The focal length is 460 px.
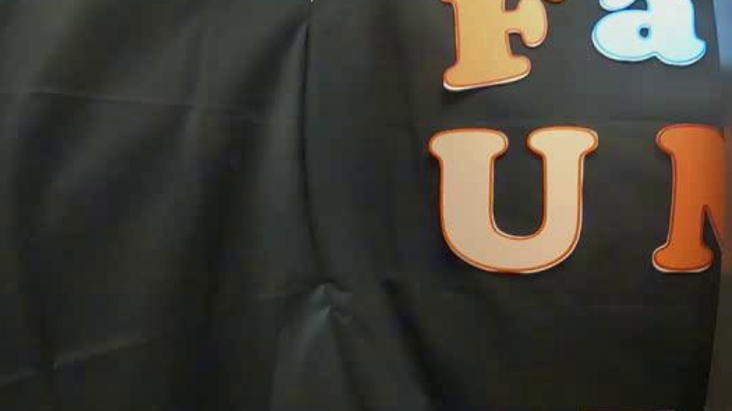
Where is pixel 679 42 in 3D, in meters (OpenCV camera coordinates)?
(0.580, -0.401, 0.677)

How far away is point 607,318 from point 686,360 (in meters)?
0.193

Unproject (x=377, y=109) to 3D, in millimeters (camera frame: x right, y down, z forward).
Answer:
(14, -235, 964)

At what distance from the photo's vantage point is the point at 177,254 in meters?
0.689

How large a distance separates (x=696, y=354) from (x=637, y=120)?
0.539 metres

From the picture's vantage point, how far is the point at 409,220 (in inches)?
36.92

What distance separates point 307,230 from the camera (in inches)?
36.51

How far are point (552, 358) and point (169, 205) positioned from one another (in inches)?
30.36

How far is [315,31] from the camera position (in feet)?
3.232

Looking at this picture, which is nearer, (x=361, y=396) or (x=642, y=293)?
(x=642, y=293)

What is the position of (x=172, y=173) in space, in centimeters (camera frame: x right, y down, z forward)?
(-33.1, -6.4, 69.4)

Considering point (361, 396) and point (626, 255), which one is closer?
point (626, 255)

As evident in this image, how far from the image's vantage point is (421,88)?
0.925 metres

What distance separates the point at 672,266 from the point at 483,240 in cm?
37.4

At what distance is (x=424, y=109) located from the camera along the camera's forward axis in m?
0.924

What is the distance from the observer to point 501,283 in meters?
0.826

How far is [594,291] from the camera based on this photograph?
2.409 feet

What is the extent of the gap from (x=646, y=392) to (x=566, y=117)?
2.135ft

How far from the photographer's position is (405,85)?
0.951 m

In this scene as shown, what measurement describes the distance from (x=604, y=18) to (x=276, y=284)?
0.892 meters

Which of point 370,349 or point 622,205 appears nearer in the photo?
point 622,205
